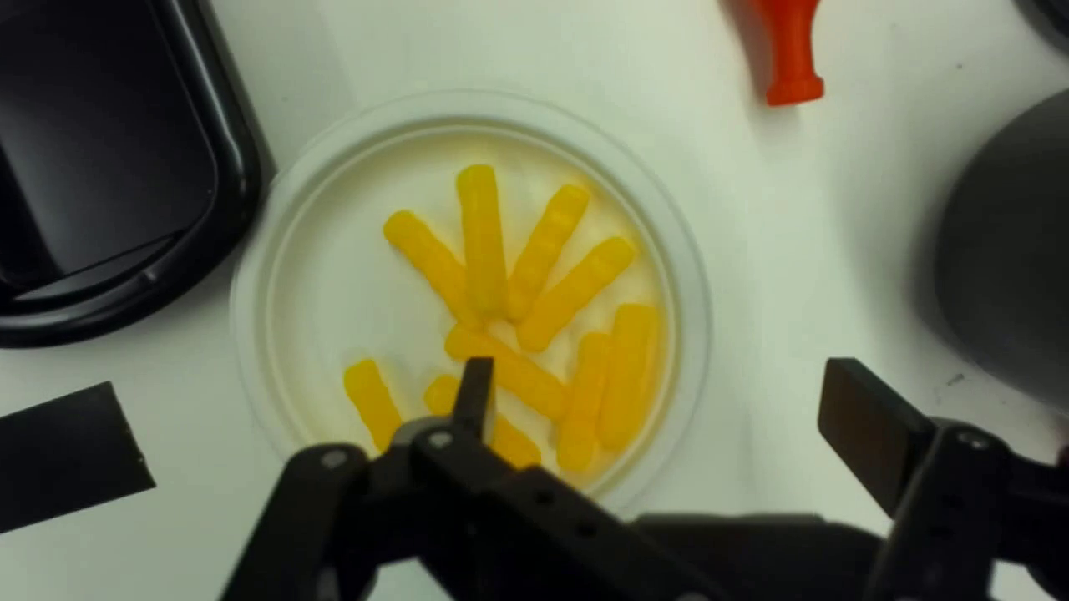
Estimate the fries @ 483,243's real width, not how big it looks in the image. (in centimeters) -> Roughly 1.4 cm
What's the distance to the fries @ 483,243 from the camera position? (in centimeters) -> Roughly 22.0 cm
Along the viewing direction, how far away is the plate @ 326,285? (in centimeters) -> Roughly 23.8 cm
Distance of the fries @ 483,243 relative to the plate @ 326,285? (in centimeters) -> Roughly 6.7 cm
